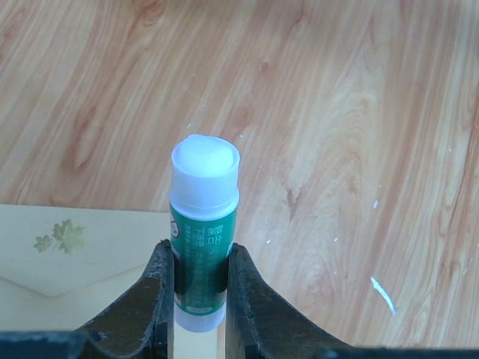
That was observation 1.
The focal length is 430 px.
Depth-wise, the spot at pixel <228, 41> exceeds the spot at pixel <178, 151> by 24.1 cm.
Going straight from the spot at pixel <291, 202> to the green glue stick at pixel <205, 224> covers 21.9 cm.
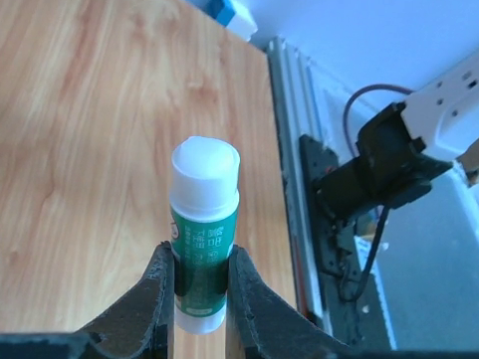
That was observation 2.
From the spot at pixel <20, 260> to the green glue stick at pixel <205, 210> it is 20.5 cm.
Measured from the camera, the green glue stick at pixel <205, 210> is 11.3 cm away.
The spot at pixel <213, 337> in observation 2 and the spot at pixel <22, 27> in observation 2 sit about 30.8 cm from each other.
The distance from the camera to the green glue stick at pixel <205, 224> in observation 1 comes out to 11.6 cm.
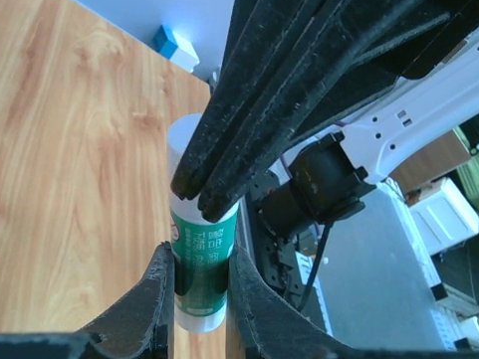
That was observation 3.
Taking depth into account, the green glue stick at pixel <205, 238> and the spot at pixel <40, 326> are 23.1 cm apart.
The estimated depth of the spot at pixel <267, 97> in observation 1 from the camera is 34.8 cm.
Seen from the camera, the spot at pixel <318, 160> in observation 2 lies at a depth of 56.8 cm.
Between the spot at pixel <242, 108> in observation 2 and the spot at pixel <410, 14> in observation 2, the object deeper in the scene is the spot at pixel <410, 14> in observation 2.
